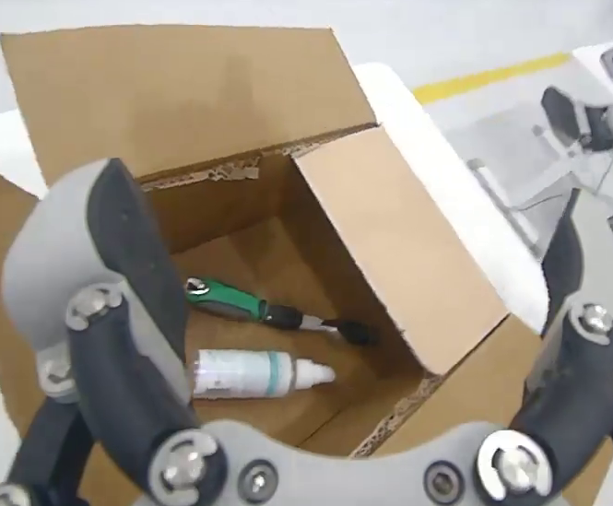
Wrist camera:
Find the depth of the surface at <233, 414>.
0.43 metres
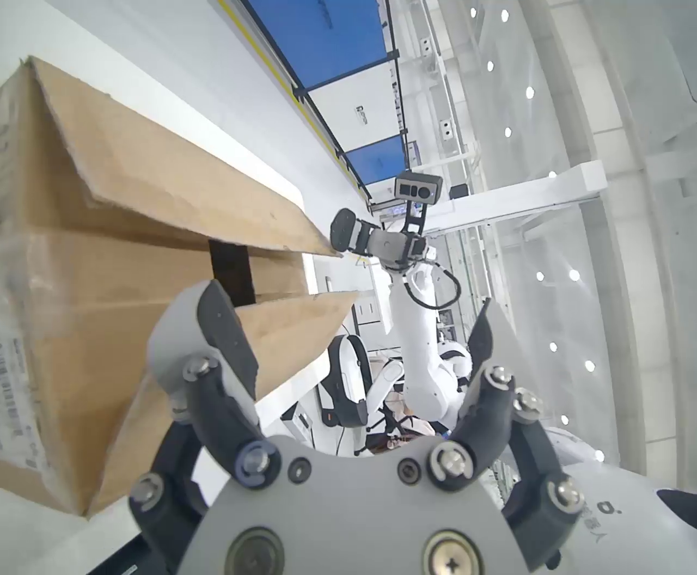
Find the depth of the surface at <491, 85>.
5.47 metres
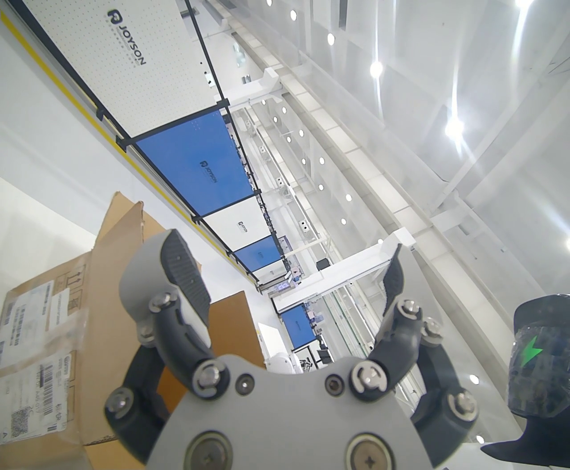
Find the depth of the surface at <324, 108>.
7.22 metres
